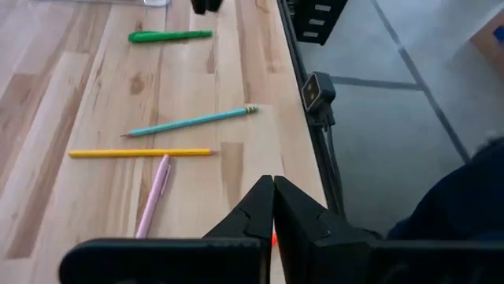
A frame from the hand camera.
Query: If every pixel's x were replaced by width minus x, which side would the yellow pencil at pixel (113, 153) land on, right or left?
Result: right
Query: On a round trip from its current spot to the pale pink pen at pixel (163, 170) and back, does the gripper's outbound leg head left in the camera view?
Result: yes
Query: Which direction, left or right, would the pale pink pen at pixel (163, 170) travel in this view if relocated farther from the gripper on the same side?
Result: left
